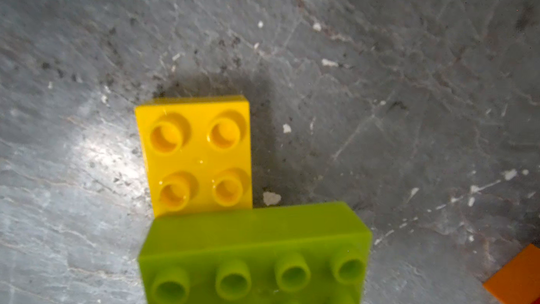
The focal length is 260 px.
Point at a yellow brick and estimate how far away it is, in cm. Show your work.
Location: (194, 132)
Opposite edges: (143, 158), (250, 149)
Size in pixels = √((250 − 143)² + (158 − 149)²) = 107 px
Actual size ≈ 2.9 cm
Depth = focal length × actual size / size in pixels = 260 × 2.9 / 107 = 7.0 cm
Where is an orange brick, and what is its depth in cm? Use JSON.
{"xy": [533, 271], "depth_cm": 12.8}
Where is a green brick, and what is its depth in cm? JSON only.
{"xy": [246, 273], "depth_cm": 6.7}
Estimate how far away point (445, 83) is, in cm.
9.3
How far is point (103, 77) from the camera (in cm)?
7.7
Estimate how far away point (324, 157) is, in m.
0.10
